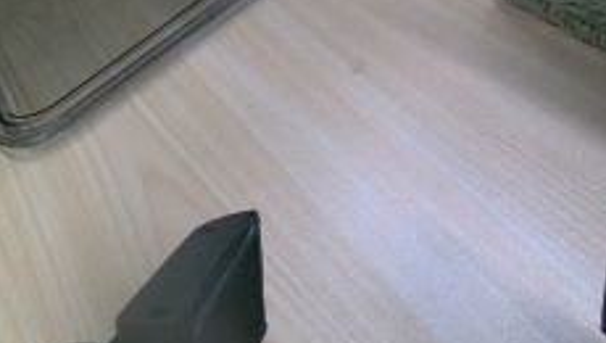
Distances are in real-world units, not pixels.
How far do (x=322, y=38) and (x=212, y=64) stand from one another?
46 mm

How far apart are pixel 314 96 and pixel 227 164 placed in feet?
0.122

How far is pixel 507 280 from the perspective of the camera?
0.434 ft

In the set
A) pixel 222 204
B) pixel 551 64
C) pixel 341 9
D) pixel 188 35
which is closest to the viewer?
pixel 551 64

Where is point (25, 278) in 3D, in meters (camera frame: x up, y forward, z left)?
(-0.036, 0.203, 0.092)

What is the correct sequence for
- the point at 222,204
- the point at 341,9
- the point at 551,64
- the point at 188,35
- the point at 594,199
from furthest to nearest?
the point at 188,35 > the point at 341,9 > the point at 222,204 > the point at 551,64 > the point at 594,199

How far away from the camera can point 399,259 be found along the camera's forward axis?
0.486 ft

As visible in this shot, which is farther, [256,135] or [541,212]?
[256,135]

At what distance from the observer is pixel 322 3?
22.8 centimetres

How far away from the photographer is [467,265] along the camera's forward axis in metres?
0.139

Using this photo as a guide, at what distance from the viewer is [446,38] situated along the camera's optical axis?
7.47 inches

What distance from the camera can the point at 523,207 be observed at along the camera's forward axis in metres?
0.142

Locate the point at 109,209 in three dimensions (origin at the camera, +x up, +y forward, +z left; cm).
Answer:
(-1.4, 20.6, 6.5)

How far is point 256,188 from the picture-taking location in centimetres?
18.4

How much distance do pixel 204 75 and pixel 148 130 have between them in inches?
1.18

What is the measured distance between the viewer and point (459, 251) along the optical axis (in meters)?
0.142

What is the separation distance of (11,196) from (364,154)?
14.1 cm

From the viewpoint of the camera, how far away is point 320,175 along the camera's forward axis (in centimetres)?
17.6

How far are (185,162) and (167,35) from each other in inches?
2.74

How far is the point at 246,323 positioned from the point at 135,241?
0.365 feet

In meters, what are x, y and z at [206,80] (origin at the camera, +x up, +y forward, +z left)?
(0.034, 0.228, 0.035)

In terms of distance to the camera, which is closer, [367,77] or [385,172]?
[385,172]
